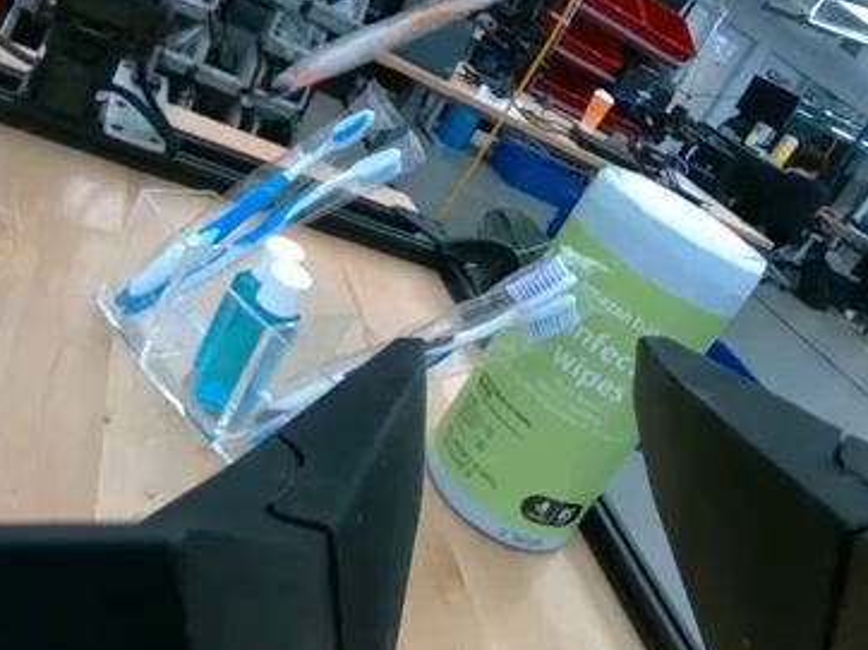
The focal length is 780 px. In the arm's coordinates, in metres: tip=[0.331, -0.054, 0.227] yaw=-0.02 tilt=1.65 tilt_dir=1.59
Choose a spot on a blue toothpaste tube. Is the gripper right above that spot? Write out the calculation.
Blue toothpaste tube: pixel (252, 332)
Where the gripper would land: below the picture
Gap right in the picture ≈ -0.051 m
Gap up in the picture ≈ 0.269 m
Picture right, in the arm's axes = (cos(yaw), sin(yaw)) = (cos(-0.02), sin(-0.02)) = (1.000, -0.020)
Picture up, in the arm's axes = (-sin(yaw), cos(yaw)) = (0.020, 1.000)
Move = gap right × picture right + gap up × picture up = -0.051 × (1.000, -0.020) + 0.269 × (0.020, 1.000) = (-0.046, 0.270) m
Target = tip + move = (0.331, -0.054) + (-0.046, 0.270) = (0.285, 0.216) m
Length of the move = √((-0.046)² + 0.270²) = 0.274 m
Lined up (within 0.02 m)? 0.274 ≥ 0.02, so no
